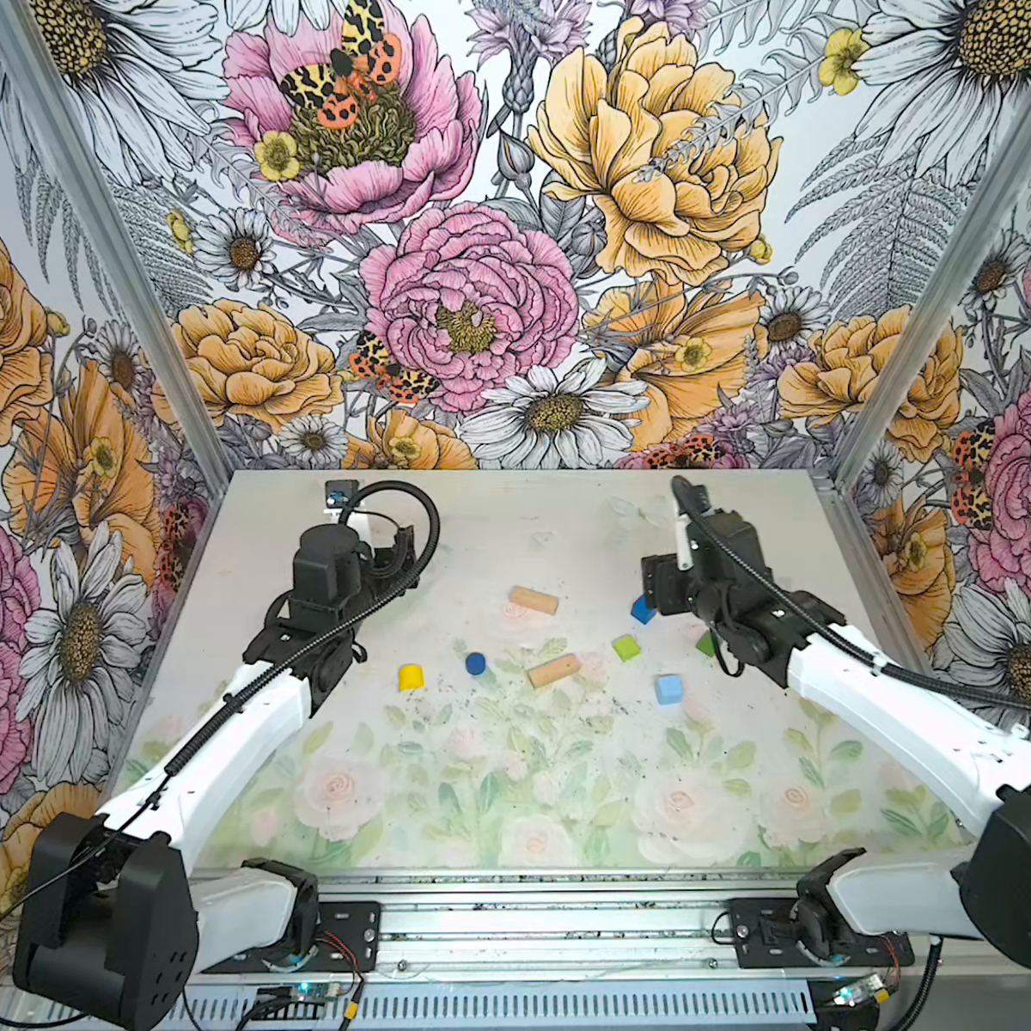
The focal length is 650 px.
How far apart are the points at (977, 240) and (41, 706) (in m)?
1.365
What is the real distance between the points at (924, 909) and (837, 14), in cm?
92.7
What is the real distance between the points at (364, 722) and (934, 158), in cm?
107.9
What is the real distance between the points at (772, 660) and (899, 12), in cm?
75.5
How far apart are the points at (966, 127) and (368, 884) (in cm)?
121.7
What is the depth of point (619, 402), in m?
1.147
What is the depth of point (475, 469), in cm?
125.3
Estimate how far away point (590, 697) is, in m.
0.949
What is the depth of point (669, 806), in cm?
85.4
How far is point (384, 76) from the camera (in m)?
0.783
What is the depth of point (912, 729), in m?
0.490
